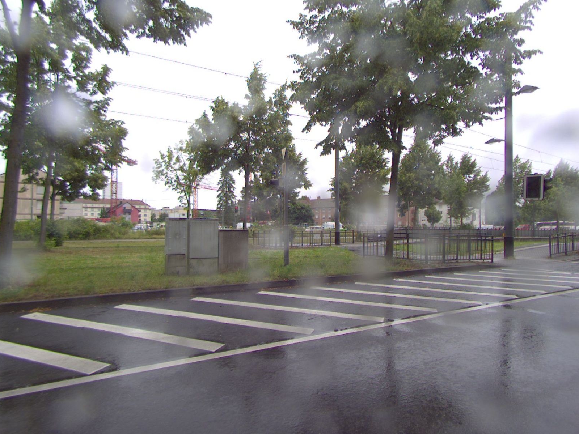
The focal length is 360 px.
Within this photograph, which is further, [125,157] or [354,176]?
[354,176]

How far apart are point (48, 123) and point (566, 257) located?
76.0 ft

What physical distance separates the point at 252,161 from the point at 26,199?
64999 millimetres

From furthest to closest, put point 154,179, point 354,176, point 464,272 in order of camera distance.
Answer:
point 354,176
point 154,179
point 464,272

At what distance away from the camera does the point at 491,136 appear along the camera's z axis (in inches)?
623

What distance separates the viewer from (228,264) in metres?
9.32

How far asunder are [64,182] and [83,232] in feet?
31.1

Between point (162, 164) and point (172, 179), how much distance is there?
2.15 m

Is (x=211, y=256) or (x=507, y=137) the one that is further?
(x=507, y=137)

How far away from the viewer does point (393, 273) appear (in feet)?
31.5

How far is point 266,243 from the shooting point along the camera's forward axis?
2074 cm

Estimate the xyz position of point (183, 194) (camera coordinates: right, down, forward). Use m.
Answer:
(-9.33, -1.95, 30.96)

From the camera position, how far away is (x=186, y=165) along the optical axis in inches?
1151

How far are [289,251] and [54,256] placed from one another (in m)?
9.42

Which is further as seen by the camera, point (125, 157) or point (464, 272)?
point (125, 157)

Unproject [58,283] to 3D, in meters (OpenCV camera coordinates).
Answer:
(-4.55, 1.25, 6.85)

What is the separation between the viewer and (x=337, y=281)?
858 centimetres

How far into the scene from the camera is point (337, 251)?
51.4ft

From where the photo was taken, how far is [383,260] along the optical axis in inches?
443

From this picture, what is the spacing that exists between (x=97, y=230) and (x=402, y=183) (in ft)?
118

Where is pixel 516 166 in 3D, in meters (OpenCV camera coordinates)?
(22.43, -4.85, 36.16)

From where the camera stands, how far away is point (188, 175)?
98.7 feet

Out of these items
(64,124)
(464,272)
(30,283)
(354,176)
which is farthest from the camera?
(354,176)
